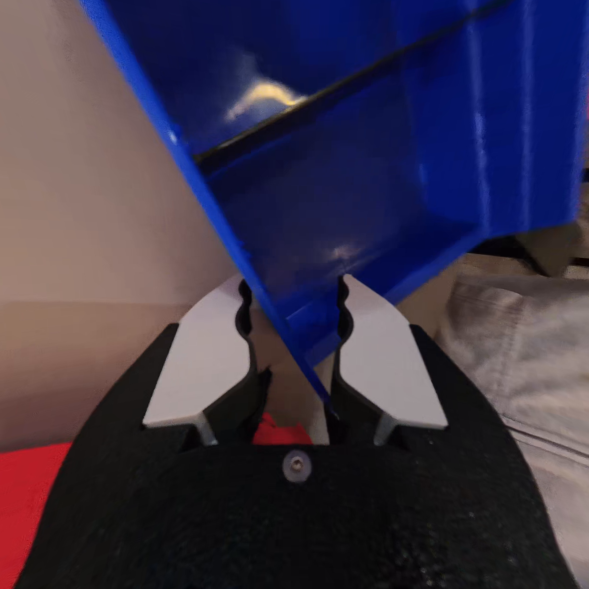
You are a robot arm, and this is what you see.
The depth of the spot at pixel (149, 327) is 174 millimeters.
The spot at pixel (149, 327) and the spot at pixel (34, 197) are 94 millimeters apart.
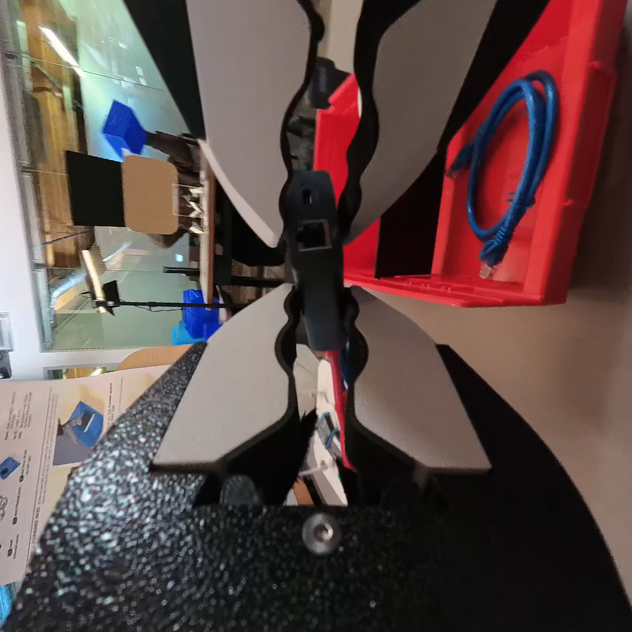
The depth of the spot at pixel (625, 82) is 204 millimeters.
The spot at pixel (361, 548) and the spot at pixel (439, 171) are 356 millimeters apart.
